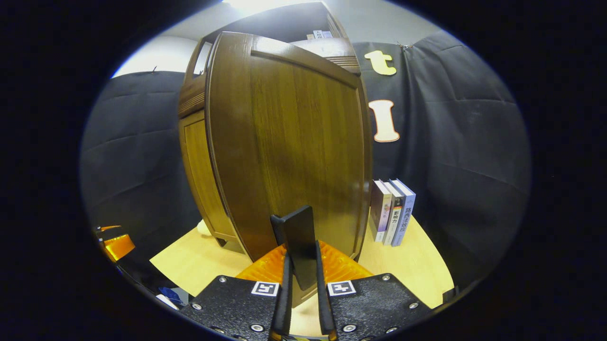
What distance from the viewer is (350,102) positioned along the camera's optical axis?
0.214 meters

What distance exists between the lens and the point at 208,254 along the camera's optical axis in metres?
0.432

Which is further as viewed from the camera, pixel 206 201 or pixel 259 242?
pixel 206 201

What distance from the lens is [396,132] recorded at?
80.3 cm

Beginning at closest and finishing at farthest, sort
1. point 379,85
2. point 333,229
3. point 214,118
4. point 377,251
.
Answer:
point 214,118 < point 333,229 < point 377,251 < point 379,85

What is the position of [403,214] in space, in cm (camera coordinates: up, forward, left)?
(-14.0, 38.1, -30.6)

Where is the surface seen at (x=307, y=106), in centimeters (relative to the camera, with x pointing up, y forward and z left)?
(8.4, 15.0, -0.3)

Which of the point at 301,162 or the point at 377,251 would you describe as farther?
the point at 377,251

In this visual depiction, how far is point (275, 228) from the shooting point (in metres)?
0.127

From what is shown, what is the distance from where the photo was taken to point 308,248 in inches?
5.06

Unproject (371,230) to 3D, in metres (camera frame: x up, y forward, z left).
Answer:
(-0.270, 0.552, -0.278)

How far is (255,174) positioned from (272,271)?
0.087 metres

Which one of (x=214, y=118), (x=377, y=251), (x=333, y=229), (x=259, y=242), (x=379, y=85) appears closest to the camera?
(x=214, y=118)

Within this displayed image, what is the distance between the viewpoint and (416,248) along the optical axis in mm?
376

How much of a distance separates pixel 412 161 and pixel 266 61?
1.027 meters

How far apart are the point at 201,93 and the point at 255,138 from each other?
425 mm

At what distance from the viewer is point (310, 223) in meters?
0.131

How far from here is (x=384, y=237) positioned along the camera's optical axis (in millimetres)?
450

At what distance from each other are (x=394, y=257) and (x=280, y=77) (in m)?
0.593

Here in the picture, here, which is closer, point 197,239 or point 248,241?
point 248,241

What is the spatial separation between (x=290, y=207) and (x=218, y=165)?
84 mm

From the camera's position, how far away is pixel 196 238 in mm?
527

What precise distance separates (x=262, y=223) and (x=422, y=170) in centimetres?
96.3
